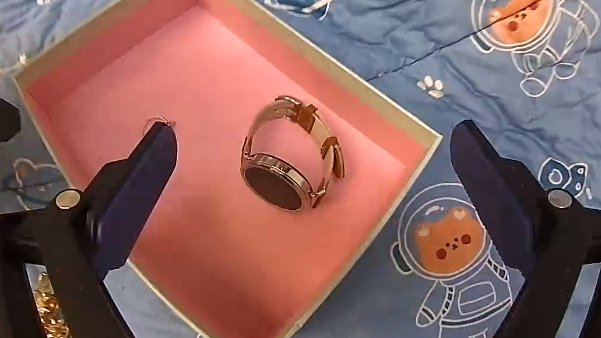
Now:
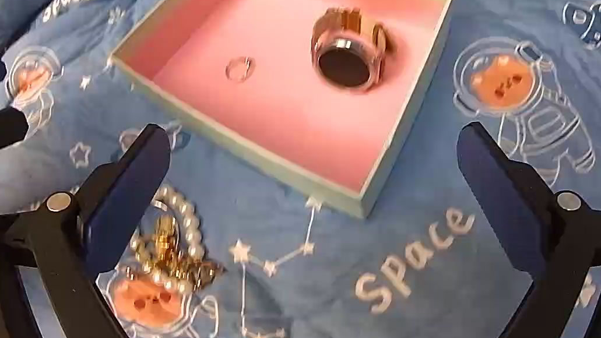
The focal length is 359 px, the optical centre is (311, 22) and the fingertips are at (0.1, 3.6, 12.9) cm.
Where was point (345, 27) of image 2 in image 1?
[294, 120]
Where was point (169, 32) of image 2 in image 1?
[96, 52]
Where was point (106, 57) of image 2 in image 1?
[21, 53]
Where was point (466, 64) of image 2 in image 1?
[418, 209]
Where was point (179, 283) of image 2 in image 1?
out of view
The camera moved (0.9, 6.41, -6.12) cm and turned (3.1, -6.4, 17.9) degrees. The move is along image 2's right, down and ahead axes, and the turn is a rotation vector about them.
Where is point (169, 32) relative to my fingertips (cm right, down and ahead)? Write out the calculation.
Same point in image 1: (96, 52)
Lens distortion: too large to triangulate
Estimated depth ~ 27.4 cm
Right of the camera ~ -11.5 cm
Down from the camera ~ 0.9 cm
From the fingertips = (right, down, depth) - fingertips = (-11.5, 0.9, 27.4) - (0.1, 3.6, 12.9) = (-11.6, -2.7, 14.5) cm
Would the fingertips close on that exact spot? no
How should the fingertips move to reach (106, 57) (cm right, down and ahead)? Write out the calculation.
Same point in image 1: (21, 53)
Lens distortion: too large to triangulate
Estimated depth ~ 28.5 cm
Right of the camera ~ -18.4 cm
Down from the camera ~ 3.2 cm
From the fingertips = (right, down, depth) - fingertips = (-18.4, 3.2, 28.5) - (0.1, 3.6, 12.9) = (-18.5, -0.4, 15.6) cm
Would the fingertips close on that exact spot? no
